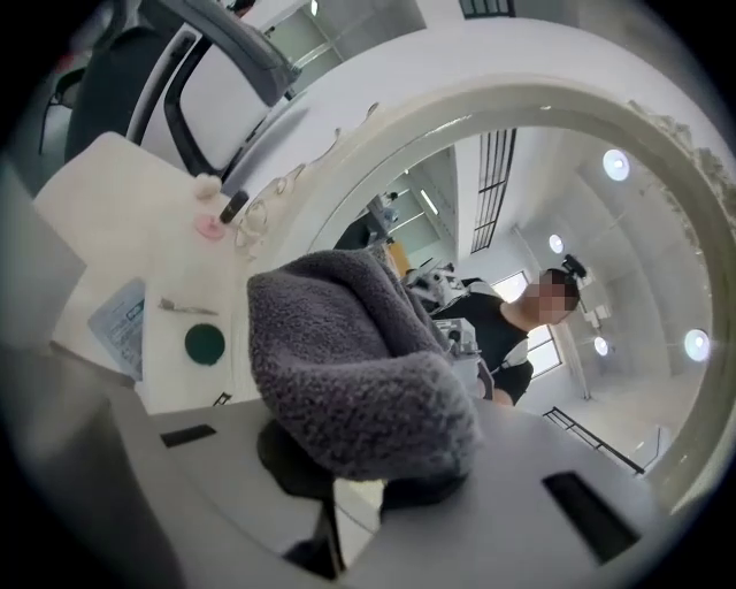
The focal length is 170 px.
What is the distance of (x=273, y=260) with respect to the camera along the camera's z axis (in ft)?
0.54

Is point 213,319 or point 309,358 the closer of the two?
point 309,358

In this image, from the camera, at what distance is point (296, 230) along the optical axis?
0.17 metres

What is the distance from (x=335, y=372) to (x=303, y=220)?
16.3 cm

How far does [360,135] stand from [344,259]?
16.5 centimetres

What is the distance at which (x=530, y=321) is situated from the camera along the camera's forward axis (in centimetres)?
49.0

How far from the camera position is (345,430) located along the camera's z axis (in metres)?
0.05

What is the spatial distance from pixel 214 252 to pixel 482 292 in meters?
0.79

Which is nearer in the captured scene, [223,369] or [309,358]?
[309,358]

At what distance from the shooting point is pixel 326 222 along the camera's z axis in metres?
0.19

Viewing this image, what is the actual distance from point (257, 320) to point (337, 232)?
16.2cm

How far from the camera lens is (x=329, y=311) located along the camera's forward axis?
0.08m

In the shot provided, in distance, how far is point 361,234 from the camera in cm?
91.2

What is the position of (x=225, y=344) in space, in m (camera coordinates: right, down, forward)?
(-0.192, 0.068, 0.186)

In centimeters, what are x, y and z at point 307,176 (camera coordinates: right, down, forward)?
(-7.4, -13.6, 17.5)

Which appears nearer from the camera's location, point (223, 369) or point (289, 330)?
point (289, 330)

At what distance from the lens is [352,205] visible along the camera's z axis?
196 mm

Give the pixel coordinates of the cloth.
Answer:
(351, 362)
